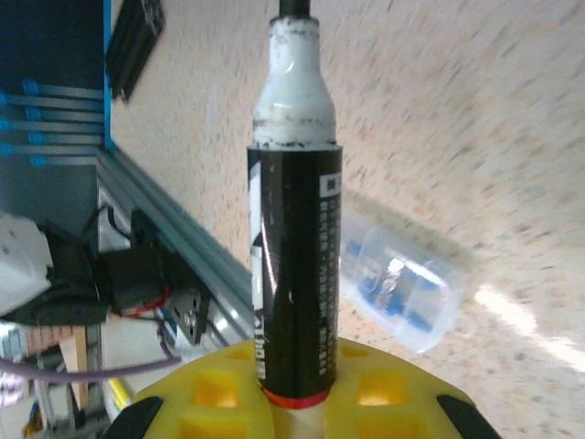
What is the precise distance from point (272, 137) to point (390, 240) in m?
0.133

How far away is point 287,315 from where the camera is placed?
61 mm

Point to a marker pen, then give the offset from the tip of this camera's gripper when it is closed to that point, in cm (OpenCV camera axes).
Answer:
(294, 265), offset (-0.1, -2.8, -3.4)

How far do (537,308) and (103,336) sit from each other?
795 mm

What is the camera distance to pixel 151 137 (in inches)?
16.15

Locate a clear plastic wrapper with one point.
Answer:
(407, 274)

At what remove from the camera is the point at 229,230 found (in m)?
0.297

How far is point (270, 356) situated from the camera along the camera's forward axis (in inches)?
2.53

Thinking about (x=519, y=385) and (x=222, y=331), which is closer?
(x=519, y=385)

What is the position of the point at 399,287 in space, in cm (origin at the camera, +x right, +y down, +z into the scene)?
(5.1, 3.1, 17.1)

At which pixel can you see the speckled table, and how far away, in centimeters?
(475, 110), 14.1 centimeters

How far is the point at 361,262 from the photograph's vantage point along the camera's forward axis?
0.617 feet

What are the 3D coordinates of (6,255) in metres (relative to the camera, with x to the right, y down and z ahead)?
(-0.210, 0.024, 0.259)

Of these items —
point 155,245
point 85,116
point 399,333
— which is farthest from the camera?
point 85,116

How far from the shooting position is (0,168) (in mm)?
532

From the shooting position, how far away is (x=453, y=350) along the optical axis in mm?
158

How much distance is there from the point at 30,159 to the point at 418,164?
2.002ft

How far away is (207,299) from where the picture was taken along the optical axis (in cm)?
34.0

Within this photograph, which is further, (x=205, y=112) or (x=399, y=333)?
(x=205, y=112)
